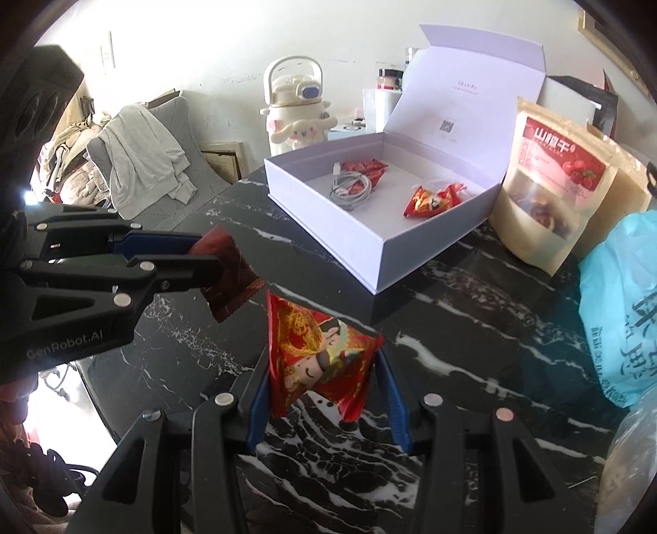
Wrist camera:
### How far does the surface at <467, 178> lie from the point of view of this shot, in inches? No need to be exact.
11 in

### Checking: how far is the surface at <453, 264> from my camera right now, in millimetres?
231 mm

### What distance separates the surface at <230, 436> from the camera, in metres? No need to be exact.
0.06 m

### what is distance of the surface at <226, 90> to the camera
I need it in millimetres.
653 mm

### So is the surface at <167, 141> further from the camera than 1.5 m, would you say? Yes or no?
no

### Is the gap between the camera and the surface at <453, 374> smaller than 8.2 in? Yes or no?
yes

